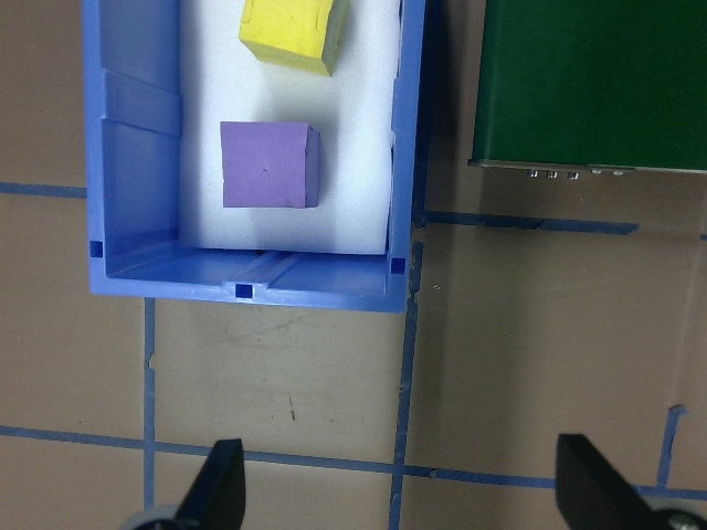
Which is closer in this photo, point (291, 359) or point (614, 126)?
point (614, 126)

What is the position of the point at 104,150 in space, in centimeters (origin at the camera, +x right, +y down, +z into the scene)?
(-15.7, -7.1, 31.6)

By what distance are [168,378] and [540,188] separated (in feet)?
1.25

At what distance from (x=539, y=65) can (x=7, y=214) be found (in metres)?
0.47

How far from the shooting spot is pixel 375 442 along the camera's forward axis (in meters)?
0.48

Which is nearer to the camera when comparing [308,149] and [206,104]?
[308,149]

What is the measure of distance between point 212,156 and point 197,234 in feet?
0.21

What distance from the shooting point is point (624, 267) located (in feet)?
1.43

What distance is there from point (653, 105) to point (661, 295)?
0.17 meters

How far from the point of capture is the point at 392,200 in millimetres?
310

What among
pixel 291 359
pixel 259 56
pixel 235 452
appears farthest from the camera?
pixel 291 359

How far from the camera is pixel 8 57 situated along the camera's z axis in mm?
448

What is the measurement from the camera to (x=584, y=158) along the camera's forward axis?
14.00 inches

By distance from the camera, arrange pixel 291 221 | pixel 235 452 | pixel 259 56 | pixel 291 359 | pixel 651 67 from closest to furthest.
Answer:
pixel 235 452, pixel 651 67, pixel 259 56, pixel 291 221, pixel 291 359

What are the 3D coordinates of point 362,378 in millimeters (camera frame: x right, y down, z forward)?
(4, 104, 470)

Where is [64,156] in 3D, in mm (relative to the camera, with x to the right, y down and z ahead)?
(-264, -98, 459)

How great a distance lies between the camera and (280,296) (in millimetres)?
322

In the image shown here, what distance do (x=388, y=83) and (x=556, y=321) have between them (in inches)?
9.75

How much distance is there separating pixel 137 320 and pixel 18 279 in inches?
4.76

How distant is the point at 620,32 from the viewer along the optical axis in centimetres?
34.2

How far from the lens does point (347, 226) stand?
41.5cm

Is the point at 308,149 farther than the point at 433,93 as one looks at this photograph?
No

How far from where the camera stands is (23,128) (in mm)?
458
